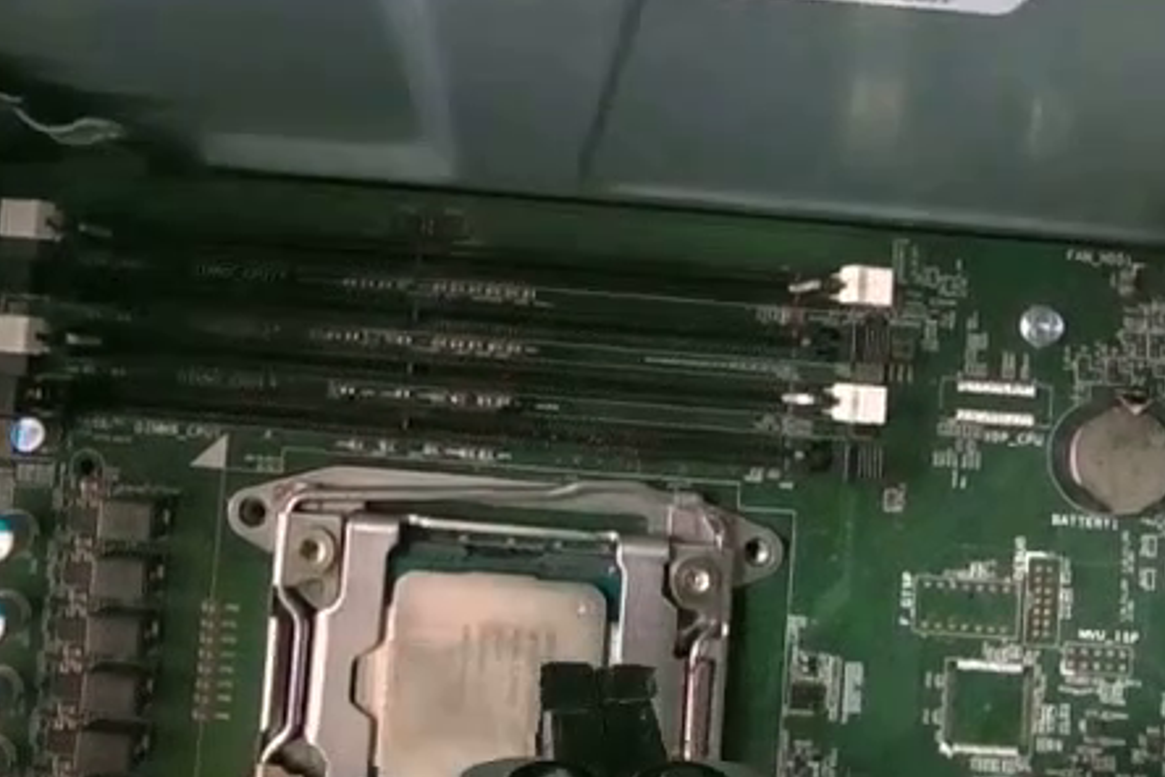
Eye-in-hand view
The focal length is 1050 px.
the coin battery physical width (inches): 0.8
distance the coin battery at column 1113, row 447 to the cpu cover at column 295, row 560 (inches): 6.0
